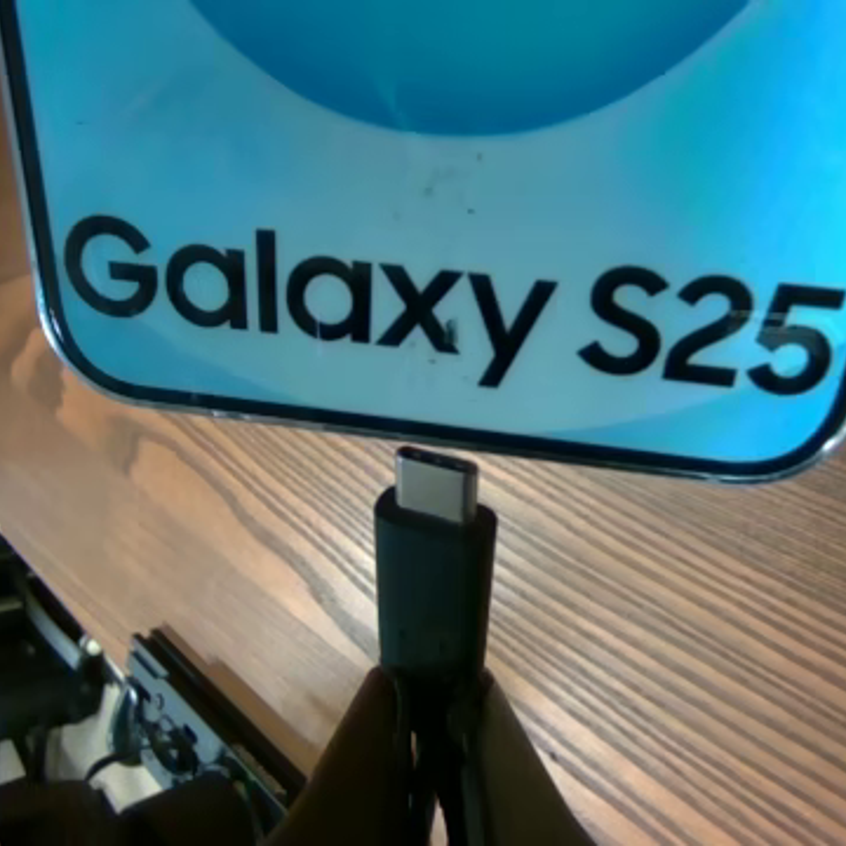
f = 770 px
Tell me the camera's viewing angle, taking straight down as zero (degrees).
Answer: 40
